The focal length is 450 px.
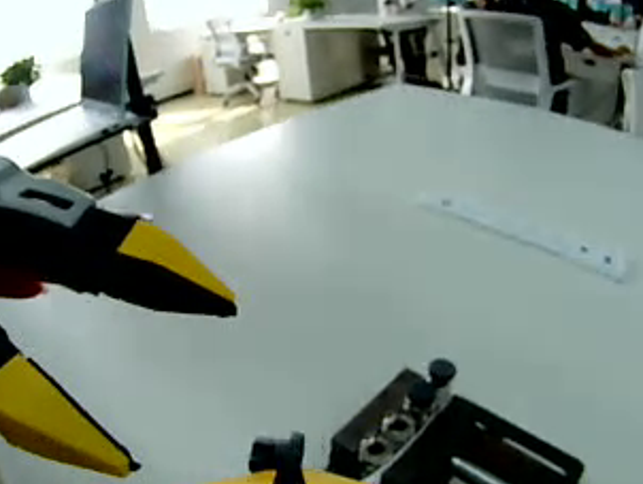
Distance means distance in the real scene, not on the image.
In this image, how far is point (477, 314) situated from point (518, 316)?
0.041 m

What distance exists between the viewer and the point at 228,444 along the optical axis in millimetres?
307

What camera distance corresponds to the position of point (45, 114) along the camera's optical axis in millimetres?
1834

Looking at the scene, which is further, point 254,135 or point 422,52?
point 422,52

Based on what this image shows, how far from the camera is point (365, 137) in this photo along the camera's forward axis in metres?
0.848

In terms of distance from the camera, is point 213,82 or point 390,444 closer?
point 390,444

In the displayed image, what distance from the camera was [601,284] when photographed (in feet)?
1.407

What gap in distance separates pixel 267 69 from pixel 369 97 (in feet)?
11.837

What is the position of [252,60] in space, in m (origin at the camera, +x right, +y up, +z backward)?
(-0.649, 1.786, -4.167)

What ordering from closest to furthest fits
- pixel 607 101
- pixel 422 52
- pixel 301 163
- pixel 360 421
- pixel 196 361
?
pixel 360 421 < pixel 196 361 < pixel 301 163 < pixel 607 101 < pixel 422 52

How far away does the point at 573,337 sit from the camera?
0.369m

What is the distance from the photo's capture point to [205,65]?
14.827 ft

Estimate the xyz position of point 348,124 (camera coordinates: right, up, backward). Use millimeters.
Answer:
(58, 244, -924)

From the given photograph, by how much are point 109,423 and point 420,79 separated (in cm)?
419.1

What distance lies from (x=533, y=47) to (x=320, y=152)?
1594 millimetres

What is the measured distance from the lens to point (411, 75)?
13.193 ft

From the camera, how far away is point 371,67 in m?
4.323

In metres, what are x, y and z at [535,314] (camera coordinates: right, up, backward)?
(0.209, -0.068, -0.401)

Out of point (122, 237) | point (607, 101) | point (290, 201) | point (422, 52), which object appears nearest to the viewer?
point (122, 237)

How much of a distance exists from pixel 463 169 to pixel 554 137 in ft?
0.956

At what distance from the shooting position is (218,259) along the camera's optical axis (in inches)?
20.72

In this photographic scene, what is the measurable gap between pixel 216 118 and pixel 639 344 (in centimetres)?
397.8

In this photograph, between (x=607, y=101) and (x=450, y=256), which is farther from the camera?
(x=607, y=101)
